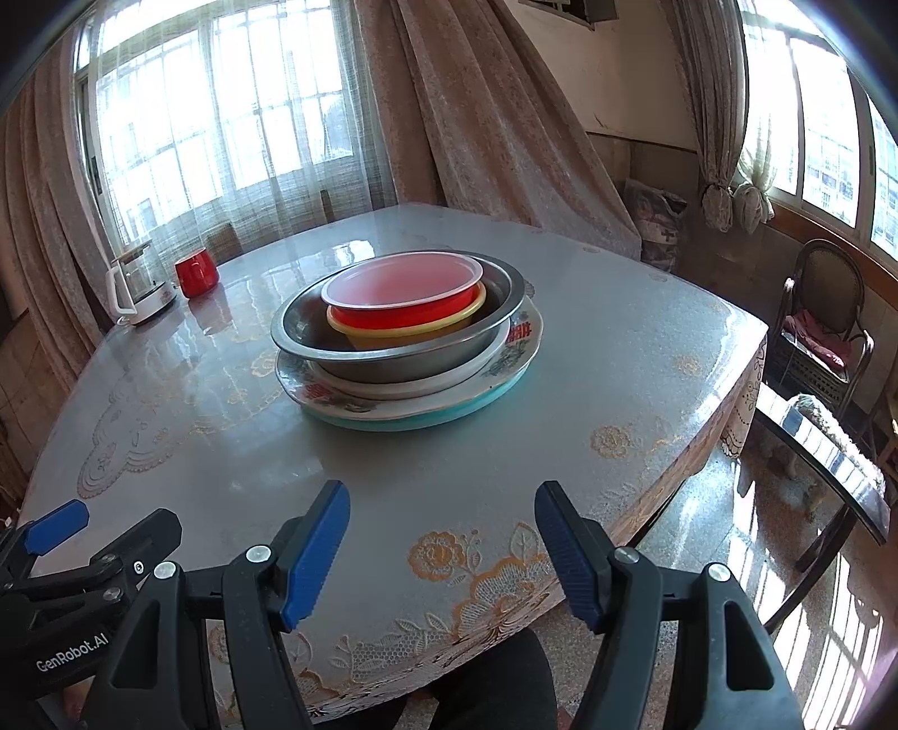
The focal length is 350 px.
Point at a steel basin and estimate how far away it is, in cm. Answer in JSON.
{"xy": [301, 331], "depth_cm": 23.8}
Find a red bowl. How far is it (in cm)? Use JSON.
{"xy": [425, 313], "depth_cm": 20.8}
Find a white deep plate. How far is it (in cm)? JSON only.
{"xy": [313, 393], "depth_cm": 21.7}
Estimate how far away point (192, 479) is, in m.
0.21
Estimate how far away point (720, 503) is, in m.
0.82
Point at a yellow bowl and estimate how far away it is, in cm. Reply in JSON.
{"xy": [403, 336], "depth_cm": 20.9}
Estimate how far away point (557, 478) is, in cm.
19.1
